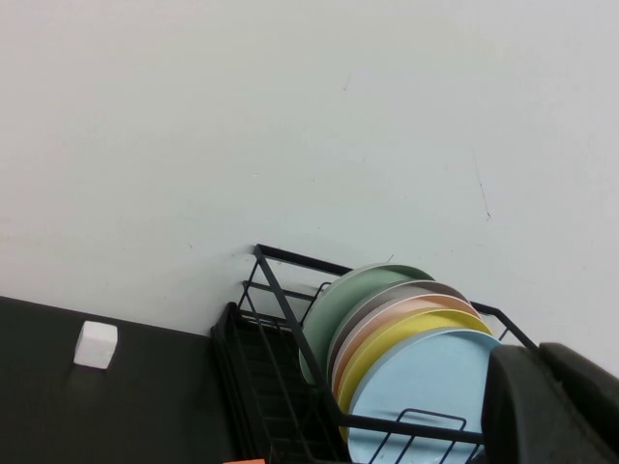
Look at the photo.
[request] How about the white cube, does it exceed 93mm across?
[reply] no
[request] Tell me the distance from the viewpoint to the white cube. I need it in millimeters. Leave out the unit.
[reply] 597
